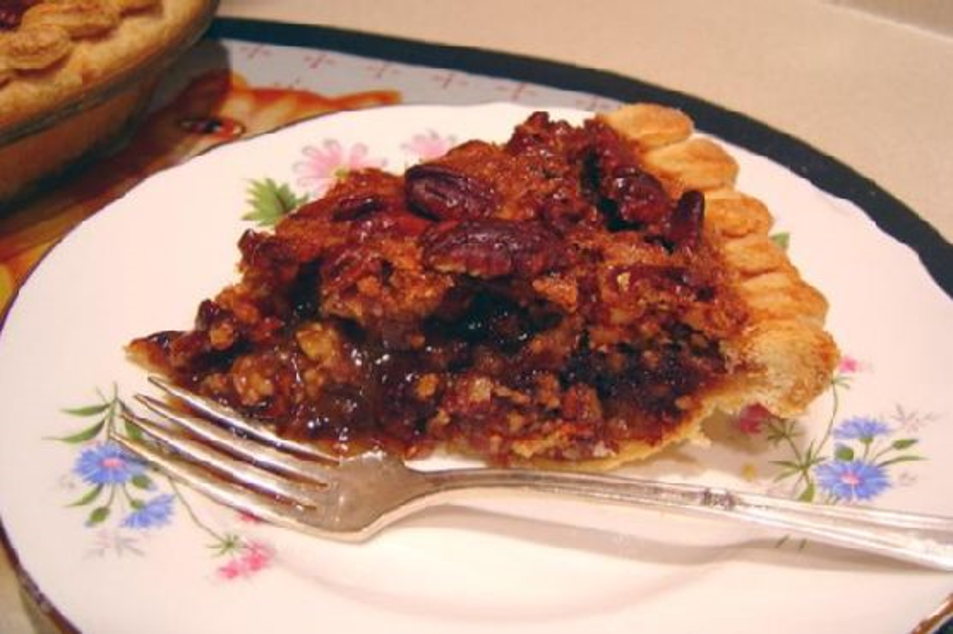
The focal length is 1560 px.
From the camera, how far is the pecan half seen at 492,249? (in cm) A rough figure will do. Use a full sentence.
Relative to the camera, the pecan half seen at 492,249 sits at a depth of 27 centimetres.
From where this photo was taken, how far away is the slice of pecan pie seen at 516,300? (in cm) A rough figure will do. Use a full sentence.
Looking through the camera, the slice of pecan pie seen at 516,300 is about 28 centimetres away.
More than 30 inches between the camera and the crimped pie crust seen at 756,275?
no
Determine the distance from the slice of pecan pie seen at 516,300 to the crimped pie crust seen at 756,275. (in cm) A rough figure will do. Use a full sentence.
The distance from the slice of pecan pie seen at 516,300 to the crimped pie crust seen at 756,275 is 4 centimetres.
